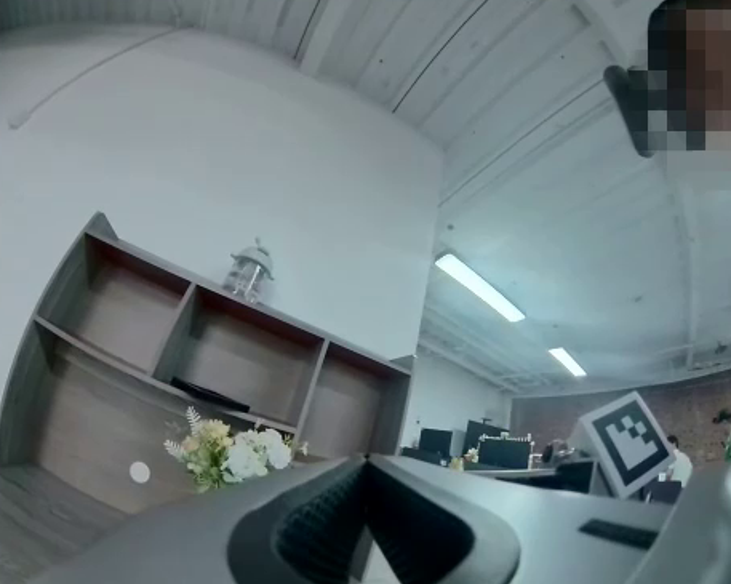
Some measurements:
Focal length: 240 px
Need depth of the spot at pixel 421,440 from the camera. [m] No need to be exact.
2.93 m
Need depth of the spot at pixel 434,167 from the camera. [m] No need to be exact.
1.41 m
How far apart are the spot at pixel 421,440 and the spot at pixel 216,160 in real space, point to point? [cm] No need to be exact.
361 cm
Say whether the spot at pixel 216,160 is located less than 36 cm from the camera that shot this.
no
